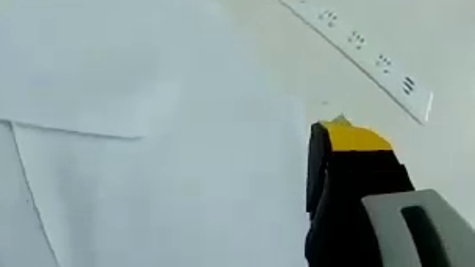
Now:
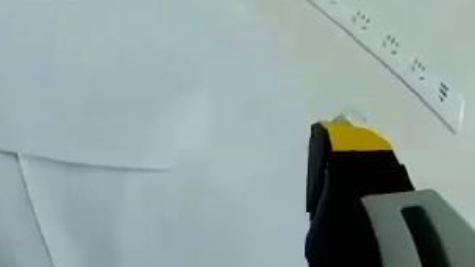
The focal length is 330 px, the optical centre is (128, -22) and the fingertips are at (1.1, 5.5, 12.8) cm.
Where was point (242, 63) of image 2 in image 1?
[214, 52]
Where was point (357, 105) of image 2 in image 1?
[322, 95]
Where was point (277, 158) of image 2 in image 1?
[247, 138]
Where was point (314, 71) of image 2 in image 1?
[281, 62]
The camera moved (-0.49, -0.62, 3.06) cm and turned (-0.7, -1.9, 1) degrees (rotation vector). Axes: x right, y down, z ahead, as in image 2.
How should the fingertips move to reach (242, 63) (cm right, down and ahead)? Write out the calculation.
Match in image 1: (214, 52)
Lens distortion: too large to triangulate
Depth by eye ≈ 22.3 cm
Right of the camera ≈ 8.3 cm
Down from the camera ≈ 6.1 cm
Offset = (right, down, depth) − fingertips = (8.3, 6.1, 22.3) − (1.1, 5.5, 12.8) = (7.2, 0.6, 9.5) cm
Between the fingers? no
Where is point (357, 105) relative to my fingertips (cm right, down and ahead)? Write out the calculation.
Match in image 1: (322, 95)
Lens distortion: too large to triangulate
Depth by eye ≈ 19.3 cm
Right of the camera ≈ 17.4 cm
Down from the camera ≈ 9.7 cm
Offset = (right, down, depth) − fingertips = (17.4, 9.7, 19.3) − (1.1, 5.5, 12.8) = (16.3, 4.2, 6.5) cm
Between the fingers? no
